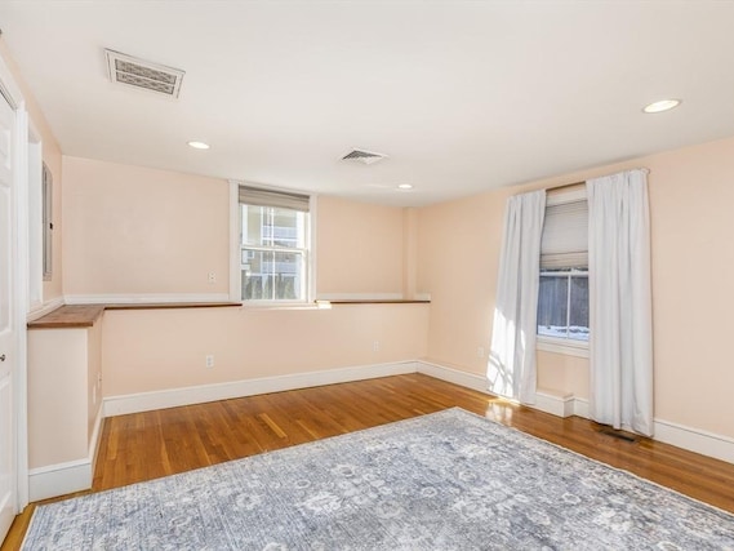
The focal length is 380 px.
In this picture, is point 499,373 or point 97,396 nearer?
point 97,396

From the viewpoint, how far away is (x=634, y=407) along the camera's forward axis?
322cm

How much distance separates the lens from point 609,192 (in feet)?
11.1

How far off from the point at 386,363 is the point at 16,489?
378 cm

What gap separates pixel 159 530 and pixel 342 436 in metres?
1.46

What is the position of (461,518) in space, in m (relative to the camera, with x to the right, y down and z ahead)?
(0.51, 1.31, 2.06)

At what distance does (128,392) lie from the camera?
3624mm

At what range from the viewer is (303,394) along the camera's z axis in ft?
14.1

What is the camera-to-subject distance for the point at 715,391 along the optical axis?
9.32 feet

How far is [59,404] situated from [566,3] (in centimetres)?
325

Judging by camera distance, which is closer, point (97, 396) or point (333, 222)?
point (97, 396)

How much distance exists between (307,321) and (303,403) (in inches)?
38.5

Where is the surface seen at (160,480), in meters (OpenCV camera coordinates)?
(-1.30, 1.30, 2.43)

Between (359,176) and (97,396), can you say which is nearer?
(97,396)

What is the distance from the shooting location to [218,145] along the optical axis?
3105 millimetres

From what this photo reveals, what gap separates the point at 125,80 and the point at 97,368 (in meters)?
2.31

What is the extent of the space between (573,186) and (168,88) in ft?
11.6

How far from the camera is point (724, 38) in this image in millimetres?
1643

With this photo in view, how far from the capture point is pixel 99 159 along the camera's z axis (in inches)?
141

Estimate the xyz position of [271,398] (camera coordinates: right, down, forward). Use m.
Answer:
(-1.03, 1.33, 4.15)

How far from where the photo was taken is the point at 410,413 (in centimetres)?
373

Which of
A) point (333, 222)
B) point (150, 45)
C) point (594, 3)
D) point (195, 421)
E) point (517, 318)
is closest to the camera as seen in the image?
point (594, 3)

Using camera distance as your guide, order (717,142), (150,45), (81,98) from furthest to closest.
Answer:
(717,142) > (81,98) > (150,45)
